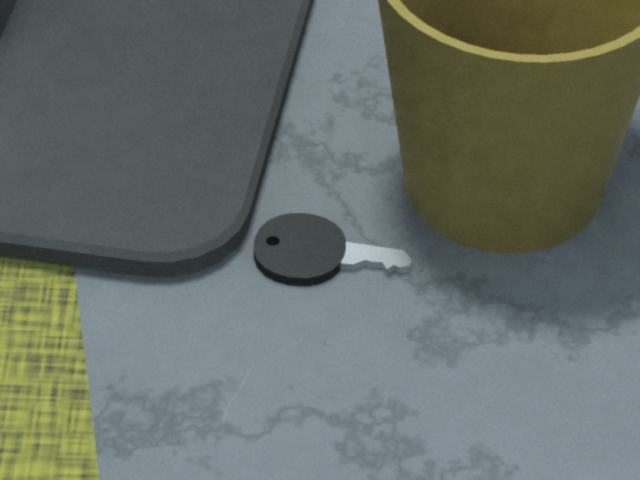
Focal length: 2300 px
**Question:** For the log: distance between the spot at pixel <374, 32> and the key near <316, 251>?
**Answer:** 10.5 centimetres.

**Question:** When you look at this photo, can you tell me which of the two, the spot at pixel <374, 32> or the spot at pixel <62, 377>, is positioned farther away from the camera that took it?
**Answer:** The spot at pixel <374, 32>.

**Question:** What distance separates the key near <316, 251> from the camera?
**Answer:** 65.9 centimetres.

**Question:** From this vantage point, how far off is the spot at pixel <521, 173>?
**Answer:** 63.6 centimetres.

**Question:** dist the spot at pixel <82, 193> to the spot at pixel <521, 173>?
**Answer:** 12.8 centimetres.

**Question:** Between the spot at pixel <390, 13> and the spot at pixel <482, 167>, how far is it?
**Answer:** 5.2 centimetres.

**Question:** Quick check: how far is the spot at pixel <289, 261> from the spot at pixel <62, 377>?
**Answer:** 7.5 centimetres.

